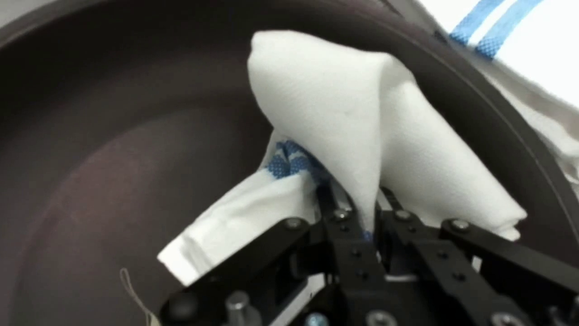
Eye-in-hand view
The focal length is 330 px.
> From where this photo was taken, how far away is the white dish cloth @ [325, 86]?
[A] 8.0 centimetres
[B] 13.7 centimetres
B
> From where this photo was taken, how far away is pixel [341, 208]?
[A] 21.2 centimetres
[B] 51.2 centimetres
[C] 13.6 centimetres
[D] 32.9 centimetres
C
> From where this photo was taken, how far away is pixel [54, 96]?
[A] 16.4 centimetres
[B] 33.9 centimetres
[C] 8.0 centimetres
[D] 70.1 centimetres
A
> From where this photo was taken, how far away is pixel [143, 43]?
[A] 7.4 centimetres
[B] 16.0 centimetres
B
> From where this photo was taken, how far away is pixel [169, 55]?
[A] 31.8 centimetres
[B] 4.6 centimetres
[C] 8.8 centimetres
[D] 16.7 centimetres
D
